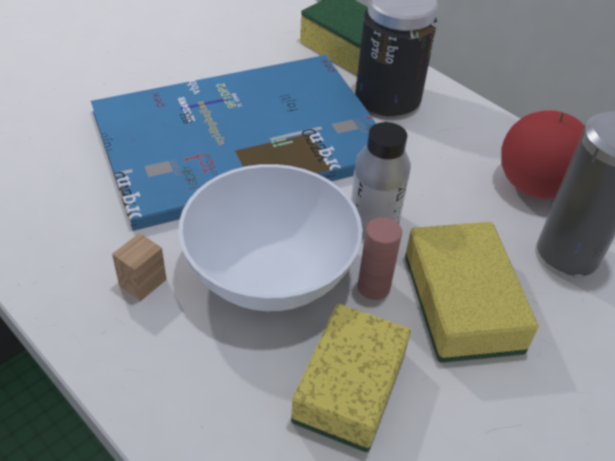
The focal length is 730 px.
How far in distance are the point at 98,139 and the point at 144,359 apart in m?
0.26

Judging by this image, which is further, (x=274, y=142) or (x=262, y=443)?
(x=274, y=142)

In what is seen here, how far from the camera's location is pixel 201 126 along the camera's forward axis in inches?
27.08

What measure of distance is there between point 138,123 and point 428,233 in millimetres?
296

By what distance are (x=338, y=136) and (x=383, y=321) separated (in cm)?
22.8

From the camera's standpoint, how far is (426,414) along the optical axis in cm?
50.7

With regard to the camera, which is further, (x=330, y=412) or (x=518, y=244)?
(x=518, y=244)

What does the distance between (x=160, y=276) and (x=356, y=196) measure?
0.17 meters

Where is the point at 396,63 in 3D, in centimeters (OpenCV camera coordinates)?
(8.3, -15.6, 68.1)

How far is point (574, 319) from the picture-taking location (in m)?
0.57

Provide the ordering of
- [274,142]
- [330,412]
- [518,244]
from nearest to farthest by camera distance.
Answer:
[330,412] < [518,244] < [274,142]

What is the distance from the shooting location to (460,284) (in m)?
0.54

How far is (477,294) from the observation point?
537 mm

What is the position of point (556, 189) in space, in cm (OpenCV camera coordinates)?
(21.3, -3.5, 62.4)

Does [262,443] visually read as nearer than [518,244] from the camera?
Yes

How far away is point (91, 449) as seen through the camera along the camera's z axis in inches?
55.26

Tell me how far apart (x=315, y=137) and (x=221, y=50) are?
190mm

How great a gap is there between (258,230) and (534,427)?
262mm

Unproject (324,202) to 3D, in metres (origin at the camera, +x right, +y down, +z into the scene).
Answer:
(0.014, -0.023, 0.594)

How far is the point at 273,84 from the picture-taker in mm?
739

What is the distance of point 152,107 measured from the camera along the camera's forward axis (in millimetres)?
704

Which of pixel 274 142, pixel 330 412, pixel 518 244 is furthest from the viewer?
pixel 274 142

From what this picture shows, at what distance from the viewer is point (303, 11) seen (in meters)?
0.79
